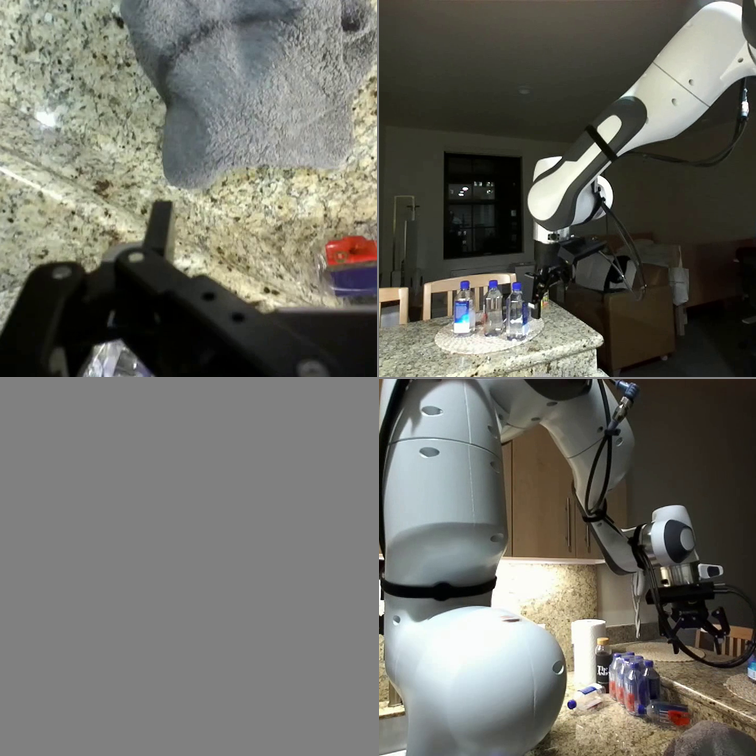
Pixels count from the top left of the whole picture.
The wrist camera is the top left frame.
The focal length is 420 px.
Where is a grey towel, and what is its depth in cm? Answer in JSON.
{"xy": [266, 101], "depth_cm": 32.8}
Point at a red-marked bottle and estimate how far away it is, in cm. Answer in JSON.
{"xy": [376, 279], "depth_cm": 48.8}
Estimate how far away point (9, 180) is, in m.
0.405
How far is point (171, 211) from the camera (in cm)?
14.3
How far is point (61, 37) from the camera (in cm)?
44.6
